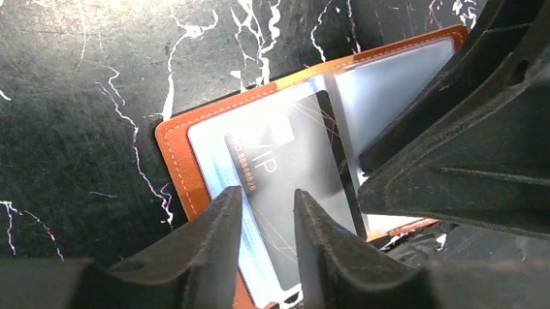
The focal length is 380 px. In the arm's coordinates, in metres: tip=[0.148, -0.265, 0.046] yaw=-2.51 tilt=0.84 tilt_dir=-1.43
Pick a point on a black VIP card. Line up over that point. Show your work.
Black VIP card: pixel (285, 153)
Where the gripper would land: (243, 186)
Gap right in the picture: about 0.021 m
Gap up in the picture: about 0.015 m
Picture right, in the arm's axes = (cos(yaw), sin(yaw)) = (cos(-2.51), sin(-2.51)) = (-0.807, -0.590)
Picture up, in the arm's axes = (-sin(yaw), cos(yaw)) = (0.590, -0.807)
Move = gap right * picture right + gap up * picture up = 0.021 * (-0.807, -0.590) + 0.015 * (0.590, -0.807) = (-0.008, -0.024) m
New position = tip + move = (0.148, -0.265) + (-0.008, -0.024) = (0.140, -0.289) m
Length of the move = sqrt((-0.008)^2 + (-0.024)^2) = 0.025 m
Lined up before the move (within 0.02 m)? 0.025 >= 0.02, so no
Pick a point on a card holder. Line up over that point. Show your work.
Card holder: pixel (172, 132)
Where the gripper would land: (243, 186)
Gap right in the picture: about -0.030 m
Gap up in the picture: about 0.025 m
Picture right, in the arm's axes = (cos(yaw), sin(yaw)) = (cos(-2.51), sin(-2.51)) = (-0.807, -0.590)
Picture up, in the arm's axes = (-sin(yaw), cos(yaw)) = (0.590, -0.807)
Move = gap right * picture right + gap up * picture up = -0.030 * (-0.807, -0.590) + 0.025 * (0.590, -0.807) = (0.039, -0.002) m
New position = tip + move = (0.148, -0.265) + (0.039, -0.002) = (0.187, -0.267) m
Length of the move = sqrt(0.039^2 + (-0.002)^2) = 0.039 m
Lined up before the move (within 0.02 m)? 0.039 >= 0.02, so no
